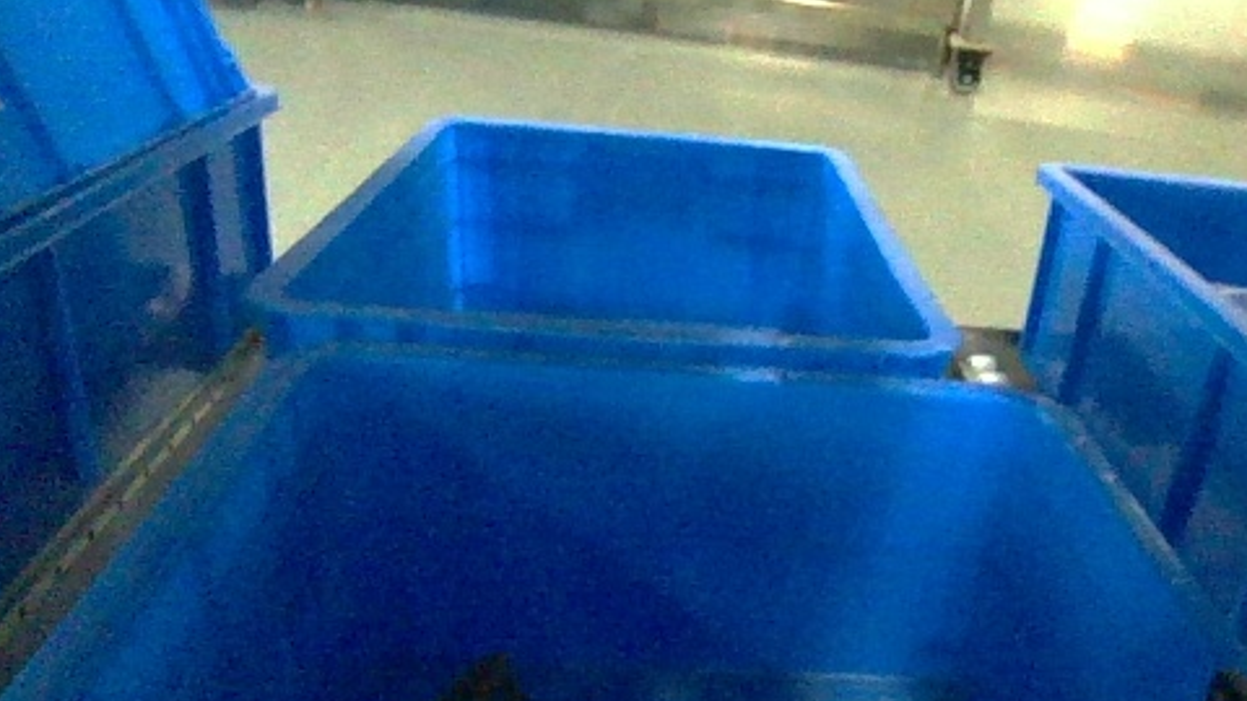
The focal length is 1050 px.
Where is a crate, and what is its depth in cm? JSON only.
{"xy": [541, 237], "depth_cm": 85.0}
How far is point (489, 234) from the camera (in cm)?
84.5
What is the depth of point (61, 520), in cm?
54.9
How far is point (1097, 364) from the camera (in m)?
0.77
